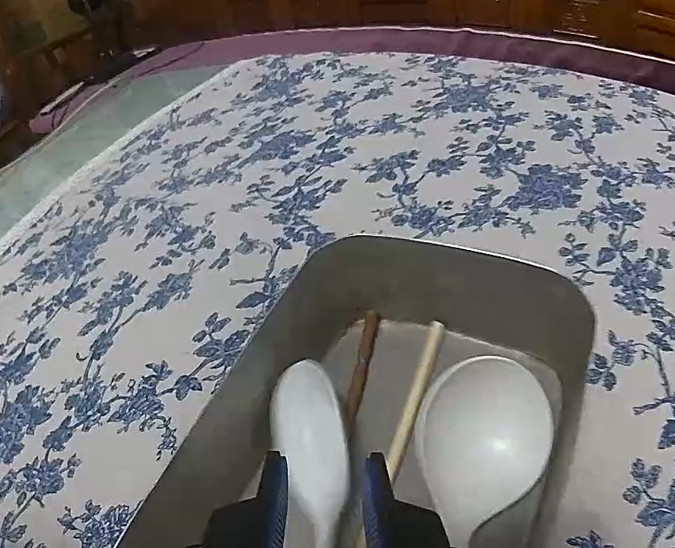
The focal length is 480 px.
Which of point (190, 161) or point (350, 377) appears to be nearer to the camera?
point (350, 377)

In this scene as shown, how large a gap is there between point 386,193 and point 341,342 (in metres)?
0.139

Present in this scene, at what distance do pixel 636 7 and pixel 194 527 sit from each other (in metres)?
1.233

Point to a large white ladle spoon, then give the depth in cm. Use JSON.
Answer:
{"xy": [488, 437], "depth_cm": 17.1}

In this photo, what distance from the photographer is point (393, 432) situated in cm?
19.9

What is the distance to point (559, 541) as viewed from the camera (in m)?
0.151

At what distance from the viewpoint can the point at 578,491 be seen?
0.164m

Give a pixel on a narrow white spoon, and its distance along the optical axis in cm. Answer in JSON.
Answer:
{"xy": [312, 440], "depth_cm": 18.1}

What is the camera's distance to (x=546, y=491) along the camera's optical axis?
16.6cm

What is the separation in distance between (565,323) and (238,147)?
1.163 ft

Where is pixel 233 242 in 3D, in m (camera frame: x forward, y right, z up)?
(0.324, -0.070, 0.022)

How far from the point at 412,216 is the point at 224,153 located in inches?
8.60

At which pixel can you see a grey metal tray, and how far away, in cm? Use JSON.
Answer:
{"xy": [484, 284], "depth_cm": 20.3}

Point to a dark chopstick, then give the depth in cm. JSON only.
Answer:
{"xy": [363, 361], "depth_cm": 22.9}

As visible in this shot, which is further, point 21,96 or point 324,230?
point 21,96

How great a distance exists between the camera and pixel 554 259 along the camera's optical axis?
0.264 m

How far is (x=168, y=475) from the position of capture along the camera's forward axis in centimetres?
14.8

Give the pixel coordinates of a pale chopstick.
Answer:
[418, 386]

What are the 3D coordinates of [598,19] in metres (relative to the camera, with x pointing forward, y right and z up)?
(0.891, 0.596, 0.616)

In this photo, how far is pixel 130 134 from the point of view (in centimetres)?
55.7

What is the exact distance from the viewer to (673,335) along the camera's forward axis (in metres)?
0.208

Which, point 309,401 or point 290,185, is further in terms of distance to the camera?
point 290,185
